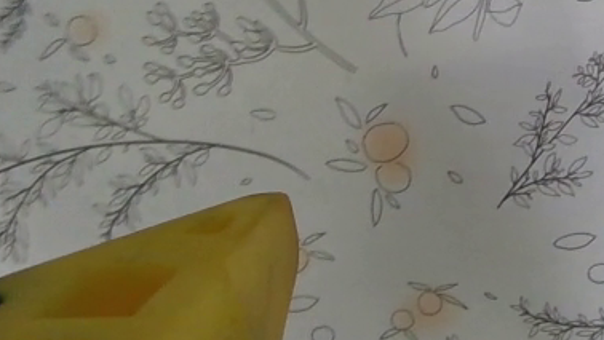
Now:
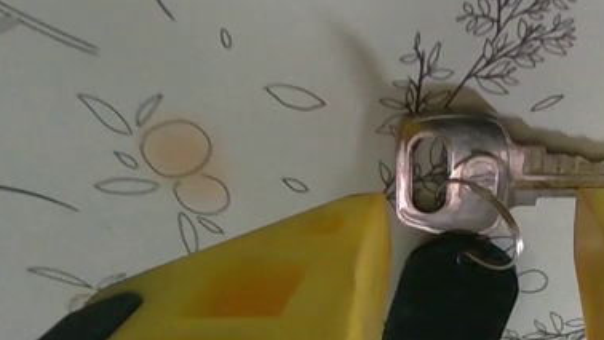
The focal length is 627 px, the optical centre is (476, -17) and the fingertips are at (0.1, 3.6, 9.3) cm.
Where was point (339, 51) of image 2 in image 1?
[500, 88]
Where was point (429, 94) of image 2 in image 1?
[549, 122]
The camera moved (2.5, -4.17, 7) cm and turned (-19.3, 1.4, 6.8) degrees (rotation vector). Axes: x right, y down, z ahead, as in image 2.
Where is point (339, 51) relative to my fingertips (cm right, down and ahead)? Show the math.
In image 1: (500, 88)
Lens distortion: small
Corrected for the turn = (500, 88) rotated by (19.3, -1.4, -6.8) degrees = (484, -127)
Parallax in y = -127 − 51 = -178 px
Pixels from centre = -127 − (-17) = -110 px
Depth = (focal length × move down − pixels from centre × move ahead) ÷ parallax = (627 × (-4.17) − (-110) × 7) ÷ (-178) = (-2614.59 − (-770)) ÷ (-178) = -1844.59 ÷ (-178) = 10.4 cm
Right of the camera = (x − centre x) × depth ÷ focal length = (339 − 476) × 10.4 ÷ 627 = -2.3 cm
Down from the camera = (y − centre y) × depth ÷ focal length = (51 − (-17)) × 10.4 ÷ 627 = 1.1 cm
From the fingertips = (right, down, depth) − fingertips = (-2.3, 1.1, 10.4) − (0.1, 3.6, 9.3) = (-2.4, -2.5, 1.1) cm
Between the fingers? no
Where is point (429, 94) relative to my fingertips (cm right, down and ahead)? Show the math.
In image 1: (549, 122)
Lens distortion: small
Corrected for the turn = (549, 122) rotated by (19.3, -1.4, -6.8) degrees = (536, -100)
Parallax in y = -100 − 94 = -194 px
Pixels from centre = -100 − (-17) = -83 px
Depth = (focal length × move down − pixels from centre × move ahead) ÷ parallax = (627 × (-4.17) − (-83) × 7) ÷ (-194) = (-2614.59 − (-581)) ÷ (-194) = -2033.59 ÷ (-194) = 10.5 cm
Right of the camera = (x − centre x) × depth ÷ focal length = (429 − 476) × 10.5 ÷ 627 = -0.8 cm
Down from the camera = (y − centre y) × depth ÷ focal length = (94 − (-17)) × 10.5 ÷ 627 = 1.9 cm
From the fingertips = (right, down, depth) − fingertips = (-0.8, 1.9, 10.5) − (0.1, 3.6, 9.3) = (-0.9, -1.7, 1.2) cm
Between the fingers? no
